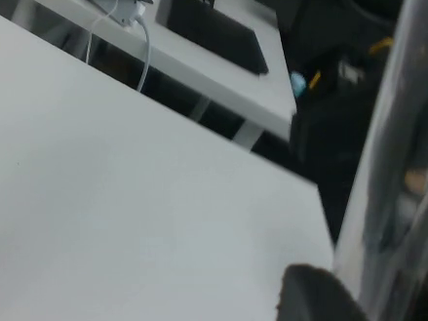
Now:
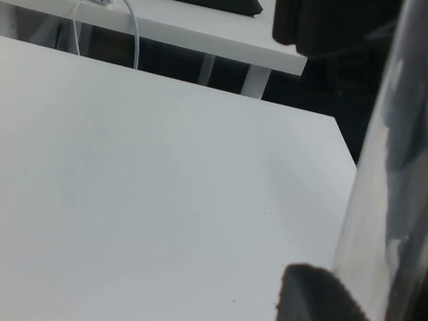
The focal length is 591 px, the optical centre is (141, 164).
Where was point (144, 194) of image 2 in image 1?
[126, 214]
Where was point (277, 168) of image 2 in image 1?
[254, 223]
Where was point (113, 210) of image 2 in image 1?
[94, 221]
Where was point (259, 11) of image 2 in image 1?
[265, 72]
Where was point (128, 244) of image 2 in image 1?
[101, 258]
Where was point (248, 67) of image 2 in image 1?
[243, 121]
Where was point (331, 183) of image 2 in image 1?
[302, 251]
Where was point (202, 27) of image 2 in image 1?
[210, 73]
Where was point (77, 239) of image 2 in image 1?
[54, 240]
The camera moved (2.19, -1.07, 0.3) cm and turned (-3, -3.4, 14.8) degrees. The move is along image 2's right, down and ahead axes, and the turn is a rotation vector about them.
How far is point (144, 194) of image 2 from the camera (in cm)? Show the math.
Same point in image 1: (126, 214)
Lens distortion: small
Corrected for the turn = (126, 214) rotated by (3, 3.4, -14.8) degrees = (170, 181)
Shift in x = 170 - 144 = 26 px
Pixels from centre = 170 - 141 = 29 px
Depth = (focal length * move right - pixels from centre * move ahead) / shift = (591 * 2.19 - 29 * 0.3) / 26 = (1294.29 - 8.7) / 26 = 1285.59 / 26 = 49.4 cm
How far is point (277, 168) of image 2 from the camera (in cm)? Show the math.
Same point in image 1: (254, 223)
Lens distortion: small
Corrected for the turn = (254, 223) rotated by (3, 3.4, -14.8) degrees = (298, 157)
Shift in x = 298 - 277 = 21 px
Pixels from centre = 298 - 141 = 157 px
Depth = (focal length * move right - pixels from centre * move ahead) / shift = (591 * 2.19 - 157 * 0.3) / 21 = (1294.29 - 47.1) / 21 = 1247.19 / 21 = 59.4 cm
